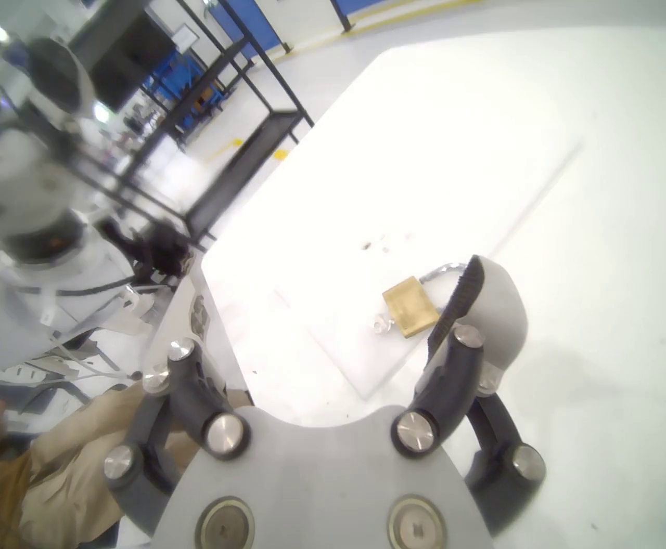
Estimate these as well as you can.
**Question:** Could you estimate how far the spot at (337, 312) is from the camera? Use inches. Number only.
**Answer:** 10.7

**Question:** If I'm looking through this camera, how far away is the spot at (535, 188)? Use inches. Number only.
**Answer:** 8.3

**Question:** Need depth of the spot at (227, 26) from the camera. Use inches. Number only.
**Answer:** 140.4

**Question:** I need to know: is the spot at (550, 164) over 4.2 in from the camera? Reply YES or NO.
**Answer:** YES.

**Question:** Which sits in front relative to the camera, the spot at (477, 191) or the spot at (175, 30)?
**Answer:** spot at (477, 191)

